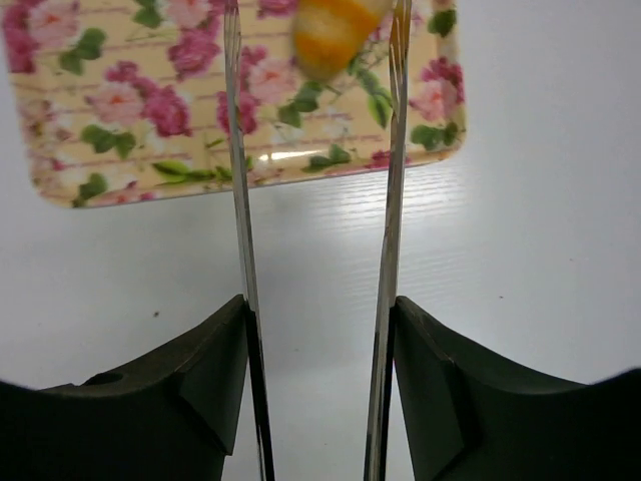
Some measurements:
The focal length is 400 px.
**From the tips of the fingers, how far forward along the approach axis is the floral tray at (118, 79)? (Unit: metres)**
0.181 metres or so.

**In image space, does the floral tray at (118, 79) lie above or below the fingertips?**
In the shot, the floral tray at (118, 79) is above the fingertips.

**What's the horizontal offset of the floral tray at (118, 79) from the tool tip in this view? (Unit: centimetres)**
Just about 13.9 centimetres to the left.

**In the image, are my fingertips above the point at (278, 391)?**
Yes.

